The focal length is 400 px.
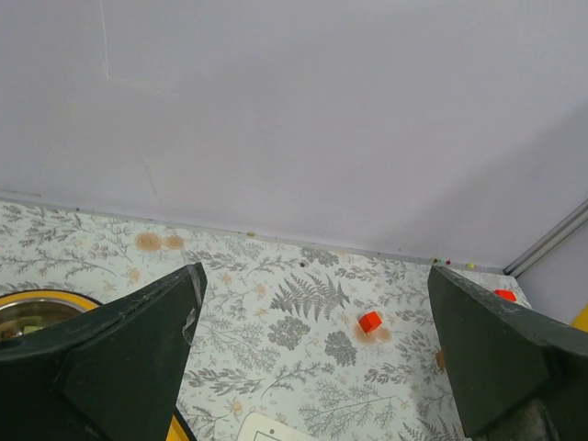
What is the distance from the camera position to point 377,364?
0.639m

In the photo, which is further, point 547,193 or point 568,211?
point 568,211

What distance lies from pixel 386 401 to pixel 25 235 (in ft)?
1.906

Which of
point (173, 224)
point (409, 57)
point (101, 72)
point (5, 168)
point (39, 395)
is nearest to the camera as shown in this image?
point (39, 395)

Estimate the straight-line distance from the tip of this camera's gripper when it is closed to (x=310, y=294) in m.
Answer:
0.554

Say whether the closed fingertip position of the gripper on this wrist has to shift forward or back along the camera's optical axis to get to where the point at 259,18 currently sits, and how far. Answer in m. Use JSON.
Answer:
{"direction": "forward", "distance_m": 0.325}

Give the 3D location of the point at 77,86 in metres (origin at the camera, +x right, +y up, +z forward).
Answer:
(-0.267, 0.166, 0.507)

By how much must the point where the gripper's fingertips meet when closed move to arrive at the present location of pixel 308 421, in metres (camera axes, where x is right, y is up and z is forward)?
(0.012, -0.254, 0.386)

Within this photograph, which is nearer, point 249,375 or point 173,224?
point 249,375

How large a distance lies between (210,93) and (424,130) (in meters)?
0.337

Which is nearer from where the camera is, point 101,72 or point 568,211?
point 101,72

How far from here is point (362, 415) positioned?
566 mm

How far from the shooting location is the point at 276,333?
2.011 ft

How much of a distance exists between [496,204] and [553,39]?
346 millimetres

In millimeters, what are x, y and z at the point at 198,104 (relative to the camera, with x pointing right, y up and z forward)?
(-128, 157, 545)

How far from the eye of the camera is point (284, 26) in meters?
0.483

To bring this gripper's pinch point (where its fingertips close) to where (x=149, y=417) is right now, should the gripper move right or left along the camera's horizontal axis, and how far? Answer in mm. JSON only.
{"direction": "left", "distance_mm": 46}

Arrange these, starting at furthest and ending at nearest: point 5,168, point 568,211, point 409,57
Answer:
point 568,211 > point 5,168 > point 409,57

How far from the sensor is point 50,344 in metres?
0.077

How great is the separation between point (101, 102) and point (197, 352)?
13.91 inches

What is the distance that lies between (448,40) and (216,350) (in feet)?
1.749

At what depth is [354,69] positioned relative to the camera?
0.536 meters

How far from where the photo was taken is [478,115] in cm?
62.2

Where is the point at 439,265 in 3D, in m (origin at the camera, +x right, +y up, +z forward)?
(0.342, -0.104, 0.903)

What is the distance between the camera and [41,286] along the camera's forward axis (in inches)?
21.05

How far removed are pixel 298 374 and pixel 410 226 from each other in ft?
1.292

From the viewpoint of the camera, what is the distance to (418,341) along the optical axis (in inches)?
27.81
